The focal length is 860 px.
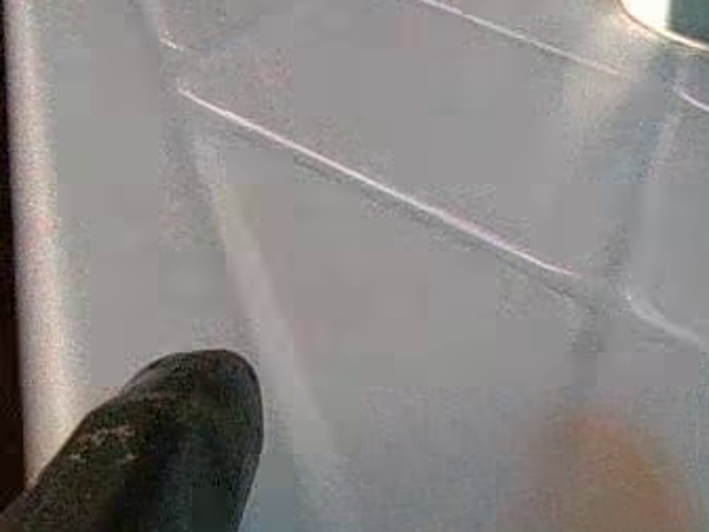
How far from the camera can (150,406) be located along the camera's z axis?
78mm

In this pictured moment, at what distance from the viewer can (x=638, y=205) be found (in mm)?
200

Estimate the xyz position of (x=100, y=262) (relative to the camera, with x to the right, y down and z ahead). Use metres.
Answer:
(-0.044, 0.000, 0.154)

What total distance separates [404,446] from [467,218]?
6.7 centimetres

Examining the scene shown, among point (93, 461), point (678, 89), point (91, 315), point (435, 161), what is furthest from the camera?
point (678, 89)

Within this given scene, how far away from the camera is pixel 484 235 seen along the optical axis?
0.590ft

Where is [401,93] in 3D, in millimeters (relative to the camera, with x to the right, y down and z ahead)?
(12, -43, 222)

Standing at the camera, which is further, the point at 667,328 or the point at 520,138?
the point at 520,138

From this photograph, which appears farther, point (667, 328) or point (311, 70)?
point (311, 70)

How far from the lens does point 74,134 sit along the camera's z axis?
18.6cm

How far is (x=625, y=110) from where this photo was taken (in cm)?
24.1

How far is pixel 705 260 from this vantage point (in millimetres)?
186

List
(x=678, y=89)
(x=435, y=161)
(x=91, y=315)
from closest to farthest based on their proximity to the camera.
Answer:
(x=91, y=315) → (x=435, y=161) → (x=678, y=89)

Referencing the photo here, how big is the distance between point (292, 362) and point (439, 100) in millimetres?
106

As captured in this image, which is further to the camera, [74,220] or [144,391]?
[74,220]

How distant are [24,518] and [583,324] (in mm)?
117

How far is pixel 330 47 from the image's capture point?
0.779ft

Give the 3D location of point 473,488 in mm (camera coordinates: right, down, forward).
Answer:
(18, 33, 125)

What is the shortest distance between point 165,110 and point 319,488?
0.108 meters

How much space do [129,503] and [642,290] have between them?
0.432ft

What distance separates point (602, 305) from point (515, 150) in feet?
0.186

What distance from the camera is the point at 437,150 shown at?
0.668ft

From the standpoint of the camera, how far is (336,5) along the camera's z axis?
26.0cm
